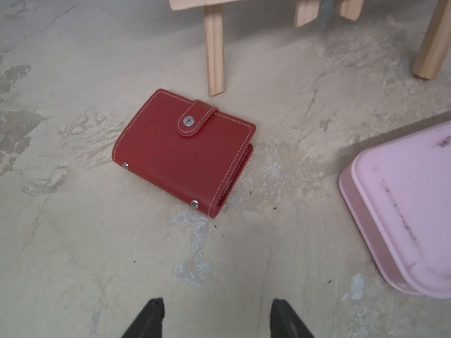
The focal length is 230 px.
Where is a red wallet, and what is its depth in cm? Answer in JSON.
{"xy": [183, 144], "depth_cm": 19.0}
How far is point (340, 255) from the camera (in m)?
0.161
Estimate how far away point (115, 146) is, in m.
0.199
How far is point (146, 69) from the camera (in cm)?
25.3
